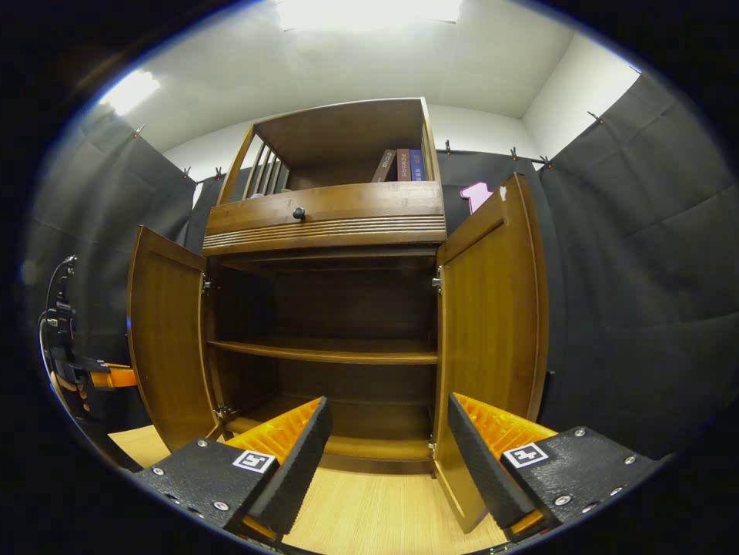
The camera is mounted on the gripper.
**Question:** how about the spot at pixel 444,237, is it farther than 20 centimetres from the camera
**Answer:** Yes

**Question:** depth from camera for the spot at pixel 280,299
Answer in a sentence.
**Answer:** The estimated depth of the spot at pixel 280,299 from the camera is 89.8 centimetres.

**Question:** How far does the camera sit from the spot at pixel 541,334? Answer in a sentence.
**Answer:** The z-distance from the camera to the spot at pixel 541,334 is 14.2 centimetres.

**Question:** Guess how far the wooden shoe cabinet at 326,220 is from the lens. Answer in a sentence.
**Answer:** The depth at the wooden shoe cabinet at 326,220 is 48.4 centimetres.

